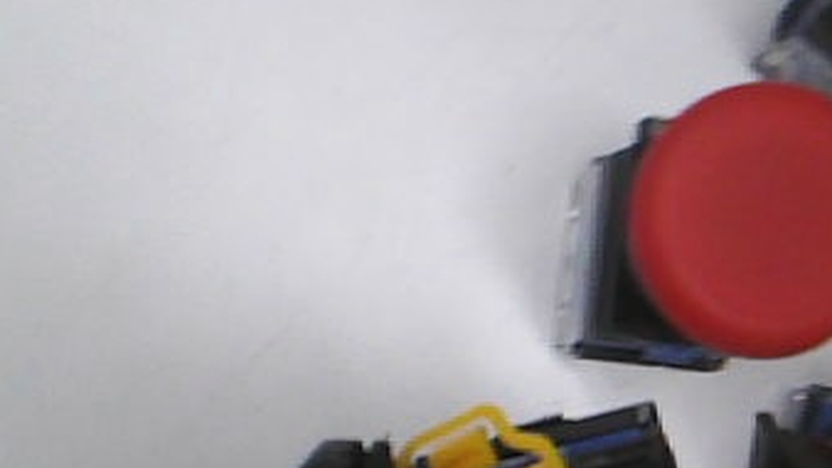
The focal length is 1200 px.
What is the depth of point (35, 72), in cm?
21.8
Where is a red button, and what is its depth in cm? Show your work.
Pixel: (764, 213)
Endpoints: (741, 356), (780, 85)
Apparent size = √((780 − 741)² + (356 − 85)²) = 274 px
Physical size ≈ 3.7 cm
Depth = focal length × physical size / apparent size = 1200 × 3.7 / 274 = 16.2 cm
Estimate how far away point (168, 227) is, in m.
0.220
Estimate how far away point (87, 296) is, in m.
0.216
